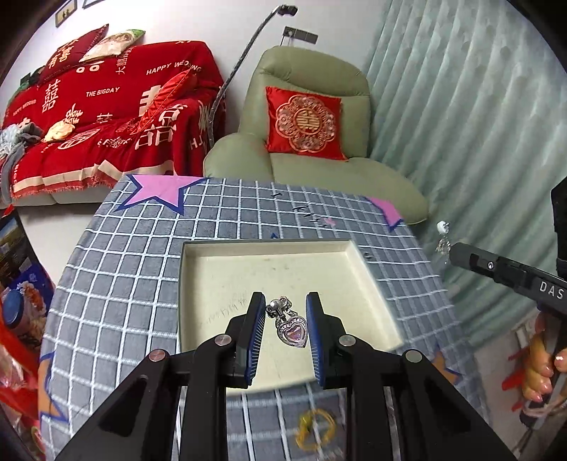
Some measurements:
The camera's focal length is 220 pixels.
How far is the point at x=437, y=347 from me, looking through this camera? Answer in a sentence. The estimated depth of the point at x=437, y=347 from the camera is 29.7 cm.
Checking: how far is the point at x=220, y=76 from my camera right now? Answer in a sentence. The point at x=220, y=76 appears at a camera distance of 110.9 cm.
Is it more than 10 cm from the camera to the point at x=267, y=333? True or false? True.
Say whether the point at x=121, y=372 sits closer to the lens than the point at x=413, y=82 does. True or false? True.
